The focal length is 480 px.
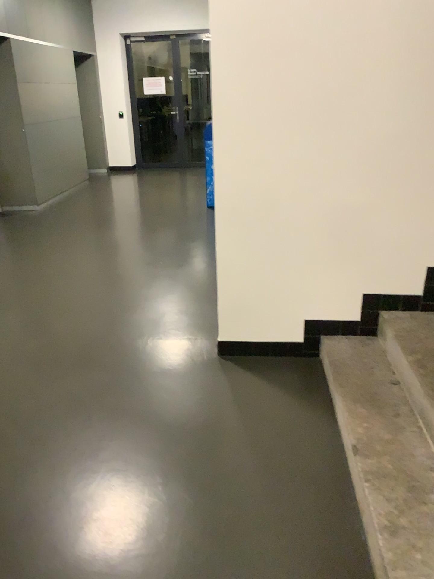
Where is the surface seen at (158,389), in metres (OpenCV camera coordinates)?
(-0.30, 0.55, 2.49)

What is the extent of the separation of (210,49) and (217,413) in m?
1.72

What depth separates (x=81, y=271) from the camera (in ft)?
13.6

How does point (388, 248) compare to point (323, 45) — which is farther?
point (388, 248)

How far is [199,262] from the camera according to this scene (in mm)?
4371

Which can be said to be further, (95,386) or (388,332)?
(95,386)

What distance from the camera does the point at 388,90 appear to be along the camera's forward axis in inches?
86.3

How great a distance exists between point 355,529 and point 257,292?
1268mm

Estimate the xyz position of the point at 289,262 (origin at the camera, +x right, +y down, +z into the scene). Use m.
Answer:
(0.39, -0.11, 2.53)

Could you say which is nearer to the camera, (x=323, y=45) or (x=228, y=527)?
(x=228, y=527)

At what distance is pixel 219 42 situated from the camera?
2191 mm

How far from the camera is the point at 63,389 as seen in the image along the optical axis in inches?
99.3

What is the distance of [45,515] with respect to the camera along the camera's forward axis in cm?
176

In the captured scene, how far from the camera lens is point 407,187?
234cm

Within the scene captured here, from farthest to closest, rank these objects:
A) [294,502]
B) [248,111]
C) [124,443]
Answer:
[248,111], [124,443], [294,502]

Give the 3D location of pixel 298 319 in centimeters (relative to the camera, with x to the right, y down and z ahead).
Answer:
(45, 20, 266)

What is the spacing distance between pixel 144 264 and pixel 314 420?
98.2 inches

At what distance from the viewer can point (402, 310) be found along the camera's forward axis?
99.7 inches

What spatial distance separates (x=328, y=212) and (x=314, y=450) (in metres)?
1.14

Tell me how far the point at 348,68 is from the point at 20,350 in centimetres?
236

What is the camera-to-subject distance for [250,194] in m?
2.42

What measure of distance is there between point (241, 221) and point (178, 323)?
3.36 feet

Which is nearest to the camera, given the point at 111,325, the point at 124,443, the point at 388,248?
the point at 124,443
